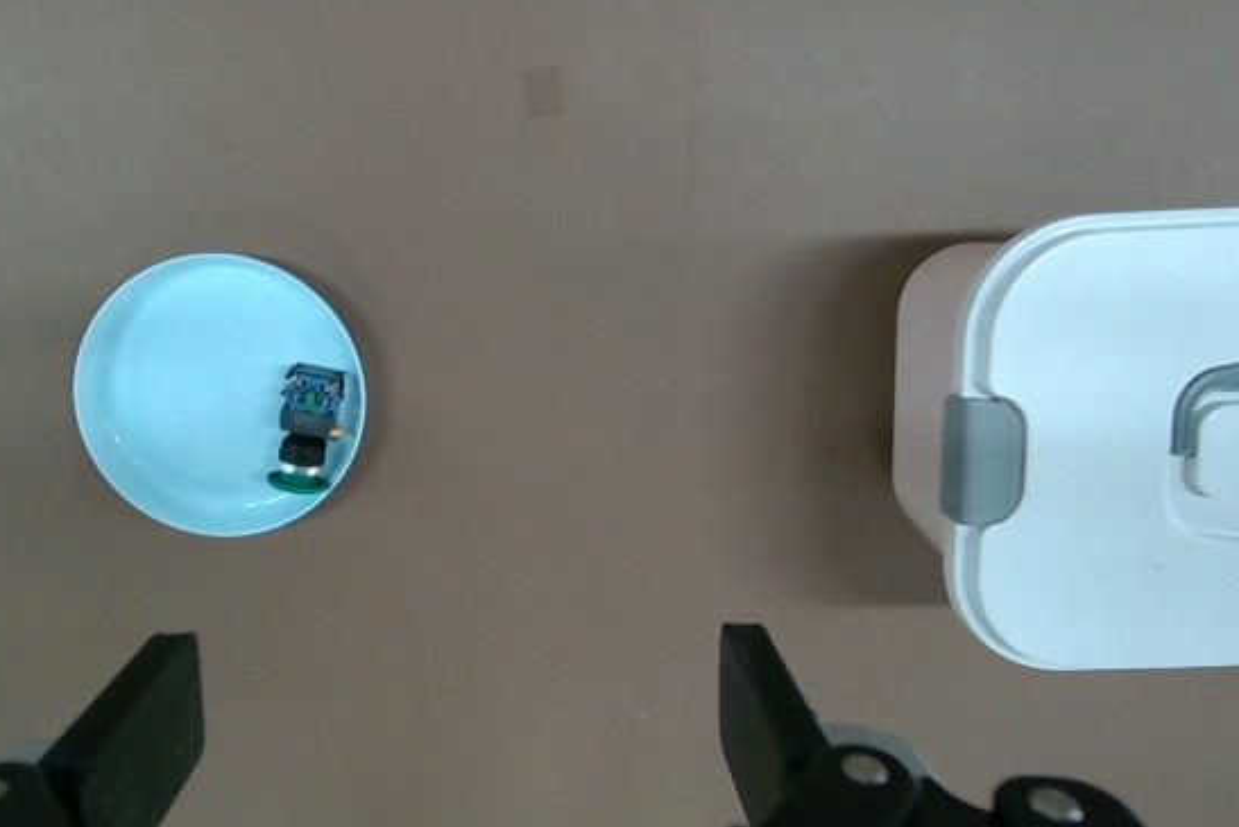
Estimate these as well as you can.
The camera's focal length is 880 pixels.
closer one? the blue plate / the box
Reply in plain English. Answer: For the blue plate versus the box, closer to the camera is the box.
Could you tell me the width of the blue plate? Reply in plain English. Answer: The estimated width of the blue plate is 7.3 in.
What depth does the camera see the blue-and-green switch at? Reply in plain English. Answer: The camera is separated from the blue-and-green switch by 21.6 in.
